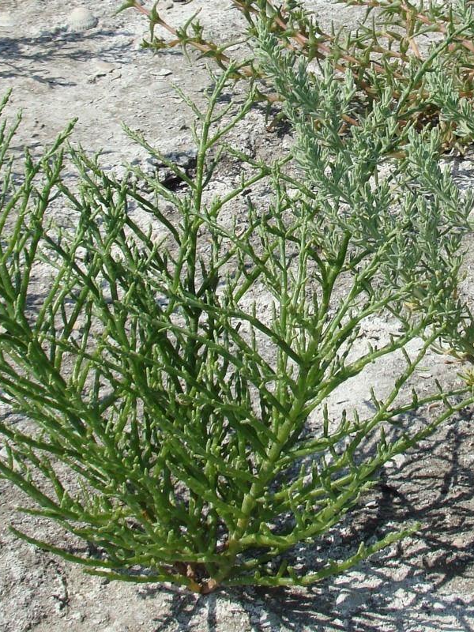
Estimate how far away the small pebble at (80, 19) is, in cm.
362.9
